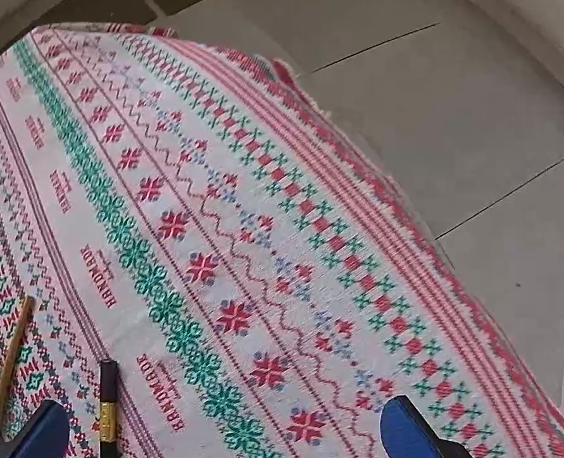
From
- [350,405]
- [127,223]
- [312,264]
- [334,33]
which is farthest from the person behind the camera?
[334,33]

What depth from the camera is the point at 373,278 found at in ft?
0.546

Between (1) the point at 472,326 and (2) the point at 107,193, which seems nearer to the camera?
(1) the point at 472,326

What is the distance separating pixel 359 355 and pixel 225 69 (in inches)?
7.19

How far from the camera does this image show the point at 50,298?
18.9cm

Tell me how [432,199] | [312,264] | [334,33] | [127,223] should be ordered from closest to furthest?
[312,264] → [127,223] → [432,199] → [334,33]

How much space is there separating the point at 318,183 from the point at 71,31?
28.4 cm

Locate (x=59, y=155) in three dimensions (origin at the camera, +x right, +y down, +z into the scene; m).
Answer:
(-0.146, -0.055, 0.230)

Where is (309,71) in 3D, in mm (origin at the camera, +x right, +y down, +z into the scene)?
(46, -236, 551)

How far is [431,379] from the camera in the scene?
0.146 meters

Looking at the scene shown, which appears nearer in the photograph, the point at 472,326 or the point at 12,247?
the point at 472,326

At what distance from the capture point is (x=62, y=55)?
27.4cm

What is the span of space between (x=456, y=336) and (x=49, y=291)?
21.2cm

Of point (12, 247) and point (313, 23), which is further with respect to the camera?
point (313, 23)

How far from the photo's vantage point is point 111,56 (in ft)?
0.893

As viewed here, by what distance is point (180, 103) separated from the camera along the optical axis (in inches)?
8.77

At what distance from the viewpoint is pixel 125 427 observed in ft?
0.517

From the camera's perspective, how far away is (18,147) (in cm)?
24.1

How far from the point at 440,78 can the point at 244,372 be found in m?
0.525

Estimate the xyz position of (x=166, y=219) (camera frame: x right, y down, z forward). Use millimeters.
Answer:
(-58, -6, 193)

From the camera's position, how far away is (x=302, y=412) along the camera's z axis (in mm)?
150

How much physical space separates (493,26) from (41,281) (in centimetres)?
74.1

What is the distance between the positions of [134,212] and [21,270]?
0.086 meters
